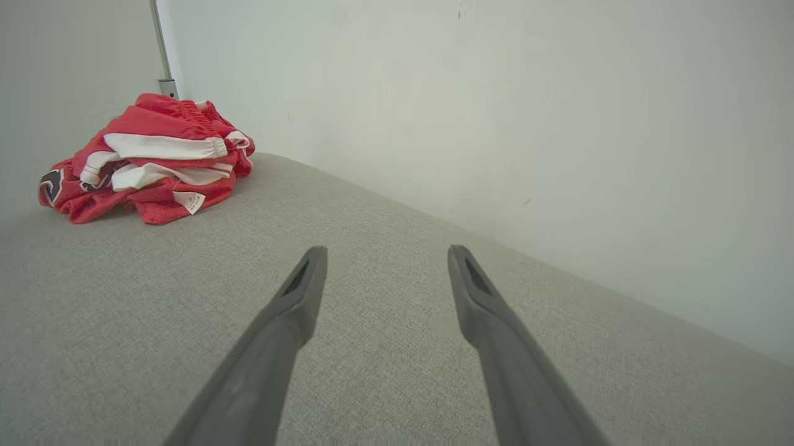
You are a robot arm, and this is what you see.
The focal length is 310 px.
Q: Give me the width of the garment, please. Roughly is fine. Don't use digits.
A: Five inches.
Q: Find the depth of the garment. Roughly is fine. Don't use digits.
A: Twelve inches.
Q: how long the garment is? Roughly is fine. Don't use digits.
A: Seven inches.
